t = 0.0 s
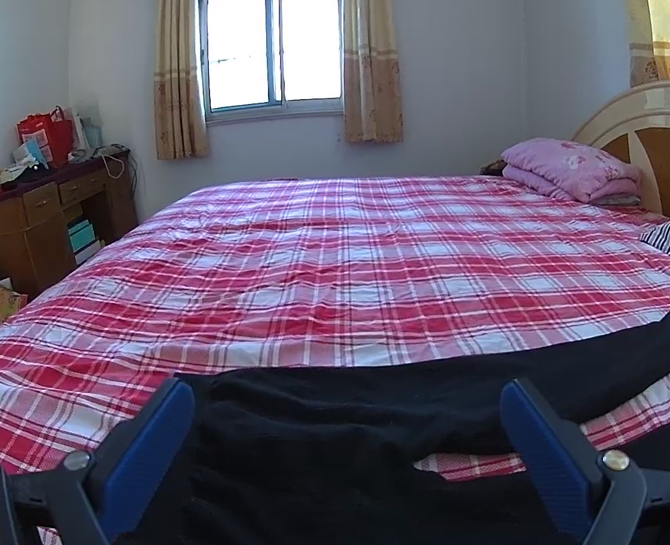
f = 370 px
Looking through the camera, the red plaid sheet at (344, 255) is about 74.3 cm away.
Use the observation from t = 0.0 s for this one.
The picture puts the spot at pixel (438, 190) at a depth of 129.2 cm.
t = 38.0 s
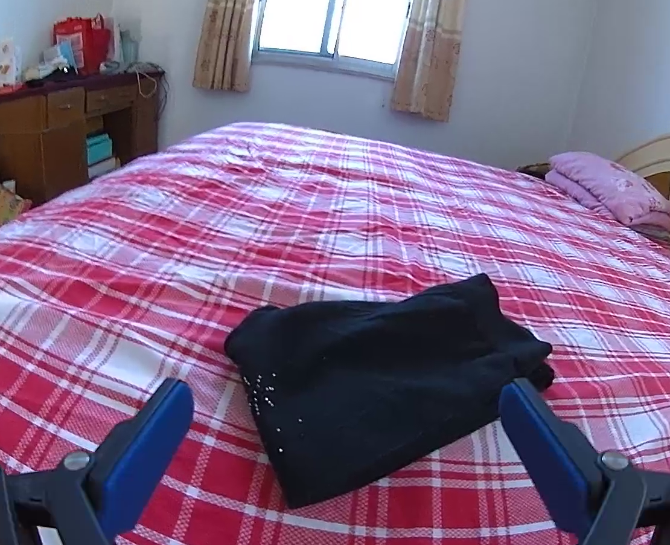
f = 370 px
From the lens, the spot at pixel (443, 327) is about 32.2 cm away.
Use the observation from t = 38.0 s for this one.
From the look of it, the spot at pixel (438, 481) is 22.8 cm from the camera.
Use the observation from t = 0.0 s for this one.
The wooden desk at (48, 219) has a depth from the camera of 146.4 cm.
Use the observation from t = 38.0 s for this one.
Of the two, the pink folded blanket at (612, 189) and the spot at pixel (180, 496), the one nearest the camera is the spot at pixel (180, 496).
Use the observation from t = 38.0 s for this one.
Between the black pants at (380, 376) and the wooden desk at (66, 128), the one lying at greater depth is the wooden desk.
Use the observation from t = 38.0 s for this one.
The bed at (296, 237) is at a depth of 52.3 cm.
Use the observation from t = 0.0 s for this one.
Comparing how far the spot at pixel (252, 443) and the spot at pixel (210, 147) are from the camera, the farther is the spot at pixel (210, 147).
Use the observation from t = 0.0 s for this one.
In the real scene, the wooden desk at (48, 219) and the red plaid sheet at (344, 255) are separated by 167.2 cm, point to point.
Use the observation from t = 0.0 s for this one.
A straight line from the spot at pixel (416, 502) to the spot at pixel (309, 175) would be 226.8 cm long.
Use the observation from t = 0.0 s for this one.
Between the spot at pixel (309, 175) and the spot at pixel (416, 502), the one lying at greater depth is the spot at pixel (309, 175).
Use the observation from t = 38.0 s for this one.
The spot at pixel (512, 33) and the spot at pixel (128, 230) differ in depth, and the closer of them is the spot at pixel (128, 230).
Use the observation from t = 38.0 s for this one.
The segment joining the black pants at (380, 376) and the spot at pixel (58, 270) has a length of 34.9 cm.
